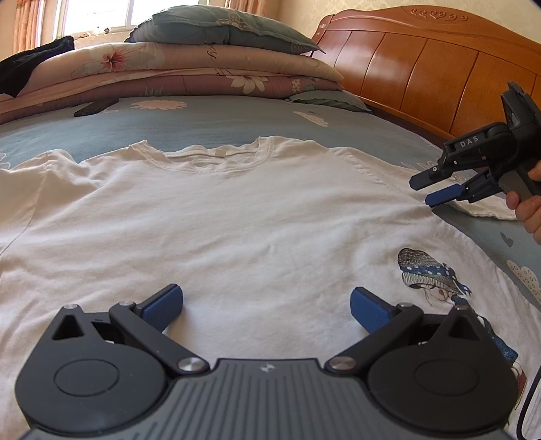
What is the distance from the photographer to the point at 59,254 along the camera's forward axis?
0.138 meters

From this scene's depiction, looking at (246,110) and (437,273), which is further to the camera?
(246,110)

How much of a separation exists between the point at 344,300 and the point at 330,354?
4.4cm

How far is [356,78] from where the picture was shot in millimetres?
1121

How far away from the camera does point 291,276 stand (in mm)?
173

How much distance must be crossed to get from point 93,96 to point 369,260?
2.832 ft

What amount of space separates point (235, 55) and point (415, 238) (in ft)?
2.734

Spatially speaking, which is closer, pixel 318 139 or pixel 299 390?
pixel 299 390

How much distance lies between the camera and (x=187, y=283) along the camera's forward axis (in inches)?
5.99

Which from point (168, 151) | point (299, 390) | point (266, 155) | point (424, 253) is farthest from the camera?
point (266, 155)

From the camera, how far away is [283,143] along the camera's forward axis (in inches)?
14.84

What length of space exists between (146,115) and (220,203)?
0.381m

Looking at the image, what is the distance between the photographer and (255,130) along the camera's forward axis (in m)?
0.453

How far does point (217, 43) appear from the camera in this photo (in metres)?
0.728

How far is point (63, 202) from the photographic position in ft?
0.598

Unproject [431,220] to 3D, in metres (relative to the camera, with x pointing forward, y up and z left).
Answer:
(0.272, 0.001, -0.198)

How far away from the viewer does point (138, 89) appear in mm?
670

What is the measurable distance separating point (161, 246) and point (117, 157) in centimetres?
18.3

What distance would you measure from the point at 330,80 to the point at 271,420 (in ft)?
3.860

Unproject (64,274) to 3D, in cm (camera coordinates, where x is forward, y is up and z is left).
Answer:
(12.7, -3.5, 13.6)

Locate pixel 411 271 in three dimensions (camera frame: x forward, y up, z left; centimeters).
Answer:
(19.5, -4.3, -12.1)

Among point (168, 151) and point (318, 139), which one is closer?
point (168, 151)

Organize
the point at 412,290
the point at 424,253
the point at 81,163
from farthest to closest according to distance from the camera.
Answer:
1. the point at 81,163
2. the point at 424,253
3. the point at 412,290
